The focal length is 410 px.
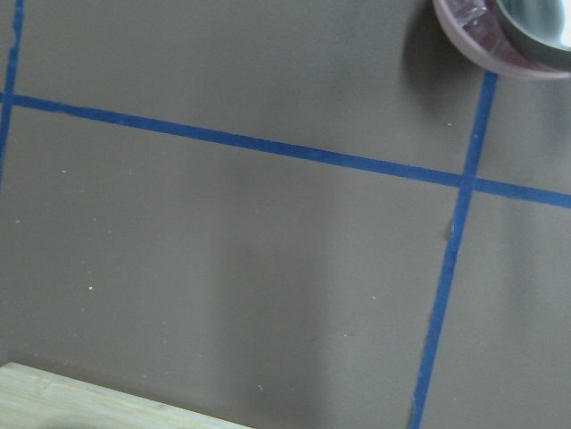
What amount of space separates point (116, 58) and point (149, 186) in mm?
117

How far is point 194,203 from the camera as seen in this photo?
0.357 m

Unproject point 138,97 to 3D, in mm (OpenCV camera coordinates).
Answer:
(-130, -101, 362)

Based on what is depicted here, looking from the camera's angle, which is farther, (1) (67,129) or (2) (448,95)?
(1) (67,129)

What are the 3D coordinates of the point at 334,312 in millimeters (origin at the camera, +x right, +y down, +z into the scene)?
(38, 80, 334)

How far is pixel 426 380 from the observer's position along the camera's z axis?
321 millimetres

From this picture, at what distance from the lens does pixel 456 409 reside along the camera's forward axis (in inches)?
12.47

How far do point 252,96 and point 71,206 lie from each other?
0.201m

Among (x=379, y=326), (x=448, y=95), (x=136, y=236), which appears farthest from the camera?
(x=136, y=236)

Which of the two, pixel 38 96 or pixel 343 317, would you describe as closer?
pixel 343 317

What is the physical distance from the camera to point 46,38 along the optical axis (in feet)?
1.246

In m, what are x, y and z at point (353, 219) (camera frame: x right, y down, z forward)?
(0.053, 0.005, 0.325)

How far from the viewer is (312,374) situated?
1.122 feet

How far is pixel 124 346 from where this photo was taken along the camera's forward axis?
1.253 ft

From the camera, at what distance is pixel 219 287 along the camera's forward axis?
35.6 centimetres

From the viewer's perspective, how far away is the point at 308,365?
0.342 m

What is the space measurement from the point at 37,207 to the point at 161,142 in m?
0.146

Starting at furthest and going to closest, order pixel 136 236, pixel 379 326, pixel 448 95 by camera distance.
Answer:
1. pixel 136 236
2. pixel 379 326
3. pixel 448 95

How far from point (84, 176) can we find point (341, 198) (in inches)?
9.35

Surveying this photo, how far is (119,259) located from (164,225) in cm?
5.6

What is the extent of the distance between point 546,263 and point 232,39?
0.295 m

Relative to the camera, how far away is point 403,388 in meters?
0.325

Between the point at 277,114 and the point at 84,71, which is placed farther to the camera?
the point at 84,71
